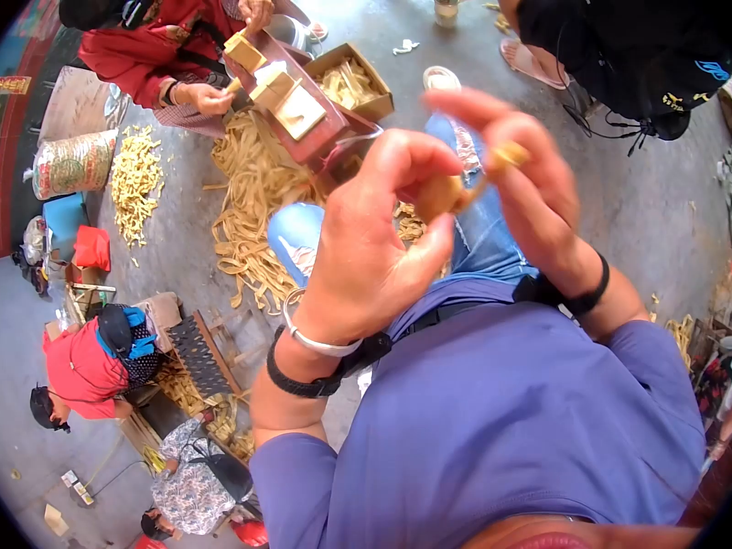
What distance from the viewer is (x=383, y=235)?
0.437 feet

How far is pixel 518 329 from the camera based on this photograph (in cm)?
22.1

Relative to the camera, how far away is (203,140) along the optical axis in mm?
983

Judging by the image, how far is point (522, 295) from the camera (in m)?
0.263

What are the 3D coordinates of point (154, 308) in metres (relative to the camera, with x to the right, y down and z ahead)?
(-0.963, 0.159, 1.008)

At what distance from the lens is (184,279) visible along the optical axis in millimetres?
1208

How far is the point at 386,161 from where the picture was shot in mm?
123

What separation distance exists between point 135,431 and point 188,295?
1.224 metres

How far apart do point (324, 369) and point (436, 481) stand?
12.2 centimetres

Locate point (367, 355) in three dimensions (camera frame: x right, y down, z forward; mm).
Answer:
(2, 76, 254)

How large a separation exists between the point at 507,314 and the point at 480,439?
132mm

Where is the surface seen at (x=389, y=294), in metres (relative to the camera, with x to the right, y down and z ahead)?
(0.012, 0.010, 0.144)

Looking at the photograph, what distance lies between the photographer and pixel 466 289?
39.3cm

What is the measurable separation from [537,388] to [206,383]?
1.091 meters

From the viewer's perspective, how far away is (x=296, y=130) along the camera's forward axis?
0.444 m

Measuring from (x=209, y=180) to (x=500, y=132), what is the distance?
1.241 m

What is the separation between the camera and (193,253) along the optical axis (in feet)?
3.804
